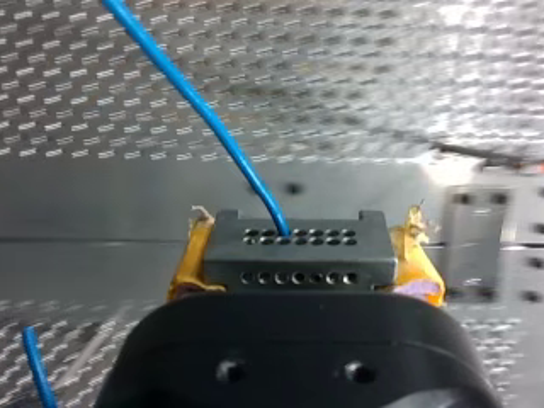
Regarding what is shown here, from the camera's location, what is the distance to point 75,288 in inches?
16.87

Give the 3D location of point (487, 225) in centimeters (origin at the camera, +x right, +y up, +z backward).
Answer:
(17.8, -1.8, -41.5)

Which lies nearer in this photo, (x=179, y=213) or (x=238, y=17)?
(x=238, y=17)

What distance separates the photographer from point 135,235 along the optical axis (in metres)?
0.421

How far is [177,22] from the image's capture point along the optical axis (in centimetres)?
39.1

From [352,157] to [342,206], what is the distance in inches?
1.62

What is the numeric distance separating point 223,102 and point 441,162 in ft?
0.594

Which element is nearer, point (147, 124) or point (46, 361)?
point (147, 124)

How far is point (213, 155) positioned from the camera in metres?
0.409

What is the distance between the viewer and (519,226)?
0.418 m

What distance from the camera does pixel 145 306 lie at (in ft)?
1.416

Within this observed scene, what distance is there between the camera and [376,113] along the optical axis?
402 millimetres

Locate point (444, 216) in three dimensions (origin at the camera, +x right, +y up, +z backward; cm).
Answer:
(14.3, -1.1, -41.7)

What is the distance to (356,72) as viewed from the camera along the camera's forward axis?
39.6 cm

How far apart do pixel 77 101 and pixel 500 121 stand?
1.093 ft

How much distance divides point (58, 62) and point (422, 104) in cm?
28.2
